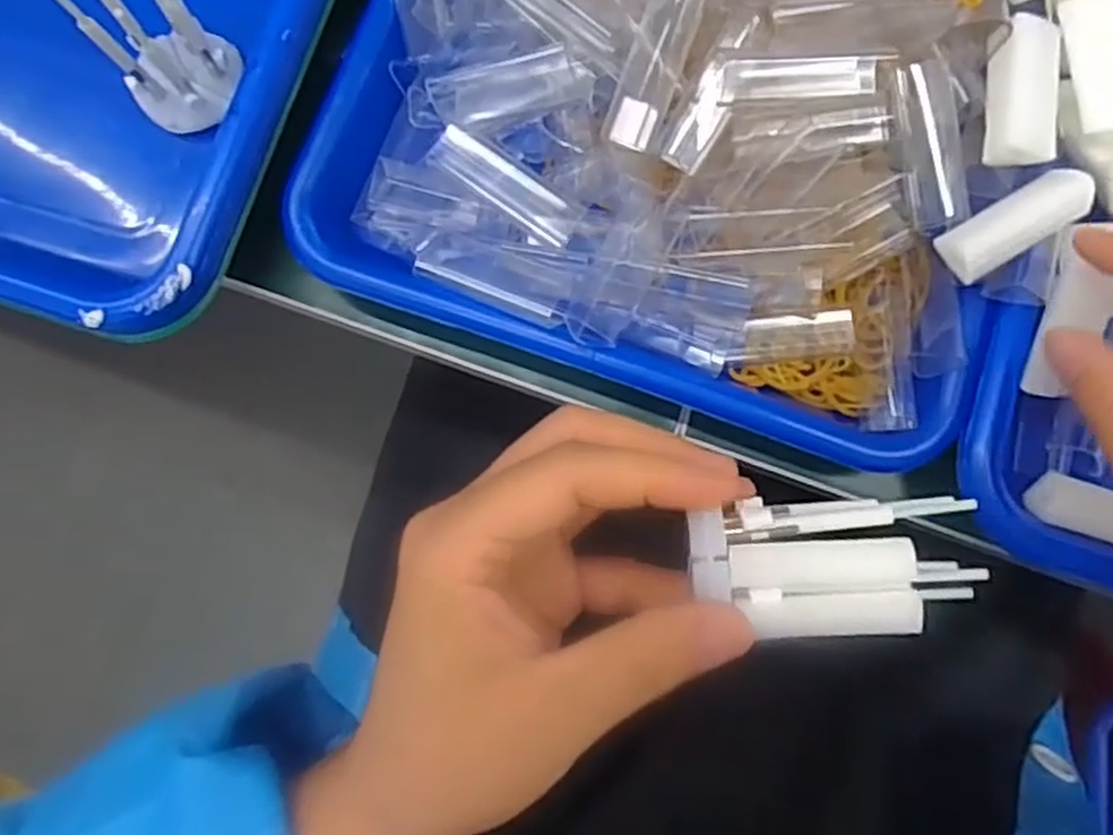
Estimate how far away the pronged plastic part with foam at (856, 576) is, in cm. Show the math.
Endpoints: (688, 567), (987, 569)
Real size ≈ 7.6 cm
Size in pixels = √((987 - 688)² + (569 - 567)²) = 299 px
Focal length ≈ 810 px
Depth = focal length × real size / size in pixels = 810 × 7.6 / 299 = 20.6 cm
